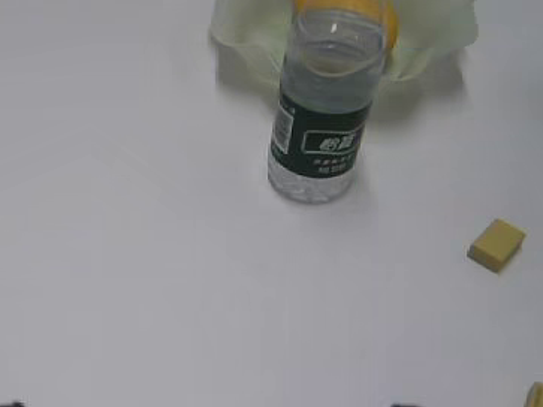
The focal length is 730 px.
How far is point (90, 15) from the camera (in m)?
0.651
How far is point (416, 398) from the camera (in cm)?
40.1
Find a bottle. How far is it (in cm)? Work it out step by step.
Pixel: (334, 59)
Edges: (287, 54), (380, 73)
Size in the image = sqrt((380 - 287)^2 + (73 - 54)^2) = 95 px
True size ≈ 5.6 cm
Depth = focal length * true size / size in the image = 730 * 5.6 / 95 = 43.0 cm
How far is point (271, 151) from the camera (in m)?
0.493
